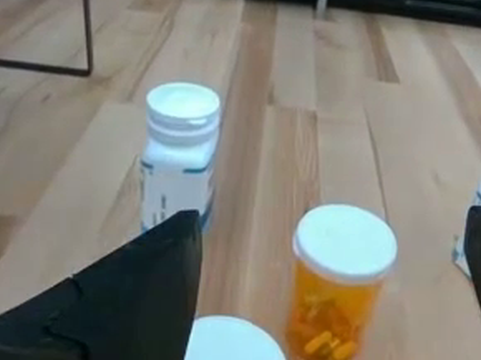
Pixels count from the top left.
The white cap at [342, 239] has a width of 4 centimetres.
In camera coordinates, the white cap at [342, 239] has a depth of 23 centimetres.
